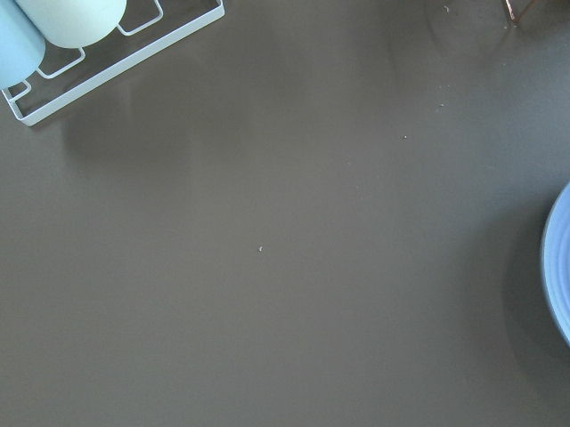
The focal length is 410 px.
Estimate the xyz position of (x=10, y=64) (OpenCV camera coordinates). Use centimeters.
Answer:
(-20.6, -11.3, 30.8)

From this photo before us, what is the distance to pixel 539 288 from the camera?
0.36 metres

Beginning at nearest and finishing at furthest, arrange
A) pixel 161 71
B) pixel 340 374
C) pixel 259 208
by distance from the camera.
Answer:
pixel 340 374, pixel 259 208, pixel 161 71

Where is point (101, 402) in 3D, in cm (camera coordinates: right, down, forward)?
(-15.4, 15.7, 34.7)

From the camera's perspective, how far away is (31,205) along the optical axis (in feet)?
1.25

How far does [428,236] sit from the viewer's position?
371 millimetres

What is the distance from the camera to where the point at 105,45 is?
0.41 m

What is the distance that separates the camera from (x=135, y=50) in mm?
409

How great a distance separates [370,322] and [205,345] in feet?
0.47

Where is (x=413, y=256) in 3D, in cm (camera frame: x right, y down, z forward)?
(11.4, 3.6, 36.8)

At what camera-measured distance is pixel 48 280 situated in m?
0.37

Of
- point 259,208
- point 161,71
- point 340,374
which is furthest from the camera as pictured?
point 161,71

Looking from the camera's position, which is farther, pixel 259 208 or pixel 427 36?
pixel 427 36

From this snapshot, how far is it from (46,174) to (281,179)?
22.1 cm

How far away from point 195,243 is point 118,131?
13.4 cm

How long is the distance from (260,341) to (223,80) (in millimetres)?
248

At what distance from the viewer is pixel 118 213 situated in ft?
1.25

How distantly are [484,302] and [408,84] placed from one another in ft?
0.70

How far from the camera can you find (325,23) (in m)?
0.42

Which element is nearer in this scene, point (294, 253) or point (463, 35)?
point (294, 253)

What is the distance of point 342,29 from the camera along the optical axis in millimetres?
414

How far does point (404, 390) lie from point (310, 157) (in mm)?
220

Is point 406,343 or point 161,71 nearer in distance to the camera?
point 406,343
